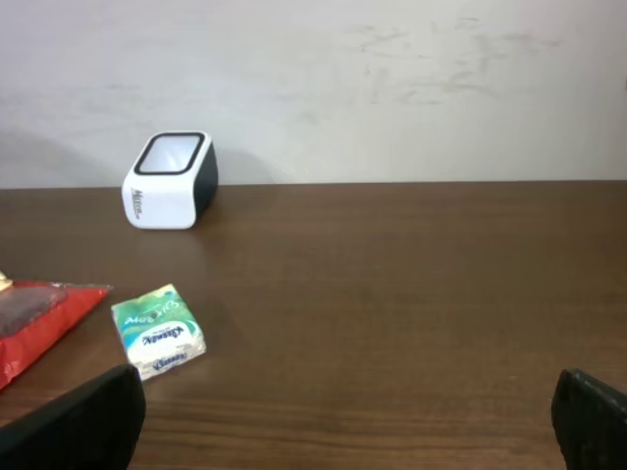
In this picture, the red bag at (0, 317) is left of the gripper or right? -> left
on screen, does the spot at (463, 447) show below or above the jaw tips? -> below
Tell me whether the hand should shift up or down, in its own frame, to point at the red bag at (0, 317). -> down
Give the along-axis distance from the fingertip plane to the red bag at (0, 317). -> 20.2 cm
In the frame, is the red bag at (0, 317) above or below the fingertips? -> above
